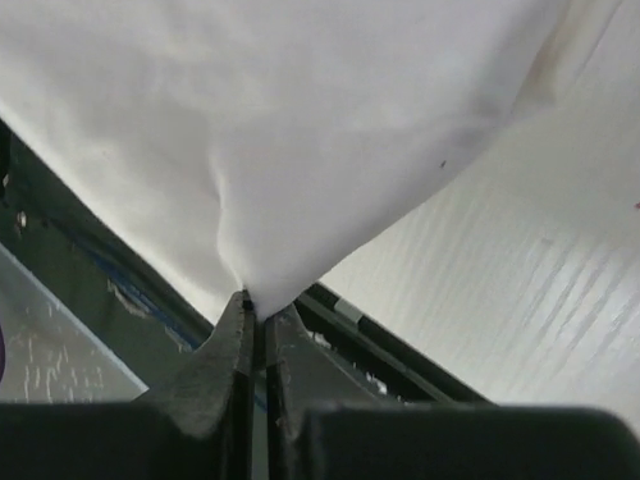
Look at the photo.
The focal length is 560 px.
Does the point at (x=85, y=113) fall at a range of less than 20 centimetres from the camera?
yes

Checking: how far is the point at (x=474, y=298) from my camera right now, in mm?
about 218 millimetres

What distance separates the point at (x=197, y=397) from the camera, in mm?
about 77 millimetres

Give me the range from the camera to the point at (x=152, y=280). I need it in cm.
about 31.9 centimetres

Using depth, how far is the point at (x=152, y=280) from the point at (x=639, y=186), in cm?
about 24.4 centimetres

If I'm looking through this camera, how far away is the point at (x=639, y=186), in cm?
about 18.0 centimetres

